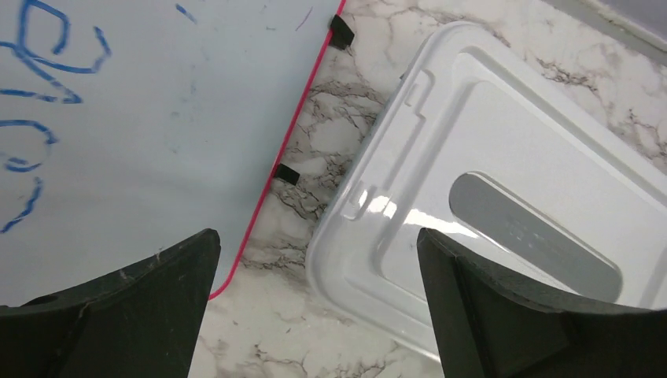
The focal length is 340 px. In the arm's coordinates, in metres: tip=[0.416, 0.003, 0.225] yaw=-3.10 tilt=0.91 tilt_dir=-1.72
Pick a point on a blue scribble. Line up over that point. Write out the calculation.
Blue scribble: pixel (35, 94)
Where the gripper would land: (280, 214)
Offset right in the picture ≈ -0.133 m
Offset up in the picture ≈ 0.068 m
Picture right, in the arm's axes = (cos(yaw), sin(yaw)) = (cos(-3.10), sin(-3.10)) = (-0.999, -0.042)
Picture up, in the arm's axes = (-sin(yaw), cos(yaw)) = (0.042, -0.999)
Move = offset right · picture right + offset up · picture up = -0.133 · (-0.999, -0.042) + 0.068 · (0.042, -0.999) = (0.136, -0.062) m
Target = tip + move = (0.416, 0.003) + (0.136, -0.062) = (0.552, -0.059) m
Length of the move = √(0.136² + (-0.062)²) = 0.149 m
Lined up before moving (within 0.02 m)? 0.149 ≥ 0.02, so no
